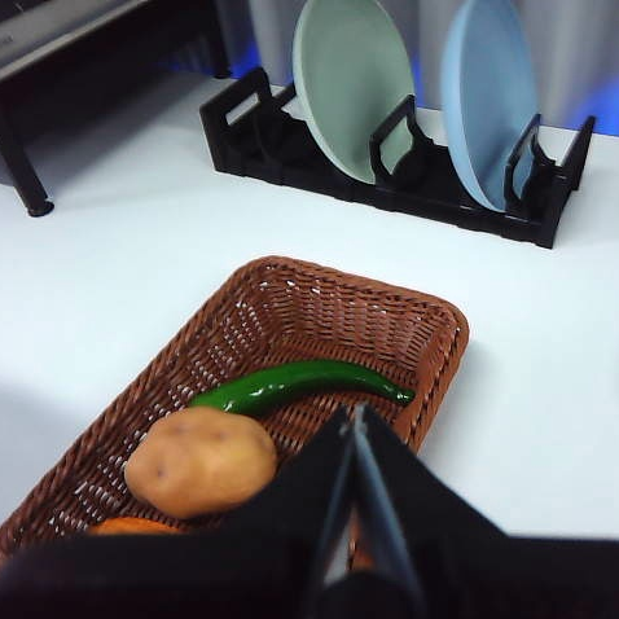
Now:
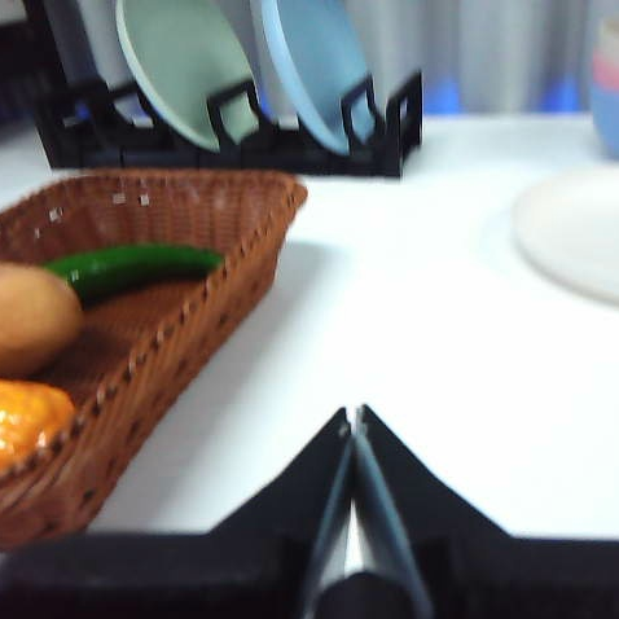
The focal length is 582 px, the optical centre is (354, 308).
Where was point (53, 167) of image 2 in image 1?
[218, 170]
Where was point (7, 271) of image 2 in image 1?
[227, 435]
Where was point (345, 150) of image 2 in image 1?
[500, 211]
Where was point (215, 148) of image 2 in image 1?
[371, 180]
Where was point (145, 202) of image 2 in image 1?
[316, 292]
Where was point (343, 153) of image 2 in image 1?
[499, 211]
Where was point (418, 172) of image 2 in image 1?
[574, 233]
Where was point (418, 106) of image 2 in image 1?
[584, 153]
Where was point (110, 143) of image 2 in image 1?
[272, 157]
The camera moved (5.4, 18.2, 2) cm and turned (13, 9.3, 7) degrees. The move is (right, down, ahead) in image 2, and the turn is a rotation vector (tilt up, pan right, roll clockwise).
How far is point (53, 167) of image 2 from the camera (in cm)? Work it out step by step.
Same point in image 1: (218, 170)
Lens distortion: small
Without the rotation = (218, 170) rotated by (-13, -9.3, -7) degrees = (110, 325)
Parallax in y = 325 - 167 = 158 px
Pixels from centre = 325 - 308 = 17 px
Depth = (focal length * move down - pixels from centre * move ahead) / parallax = (582 * 18.2 - 17 * 2) / 158 = (10592.4 - 34) / 158 = 10558.4 / 158 = 66.8 cm
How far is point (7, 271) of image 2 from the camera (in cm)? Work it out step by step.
Same point in image 1: (227, 435)
Lens distortion: small
Without the rotation = (227, 435) rotated by (-13, -9.3, -7) degrees = (135, 618)
Parallax in y = 618 - 271 = 347 px
Pixels from centre = 618 - 308 = 310 px
Depth = (focal length * move down - pixels from centre * move ahead) / parallax = (582 * 18.2 - 310 * 2) / 347 = (10592.4 - 620) / 347 = 9972.4 / 347 = 28.7 cm
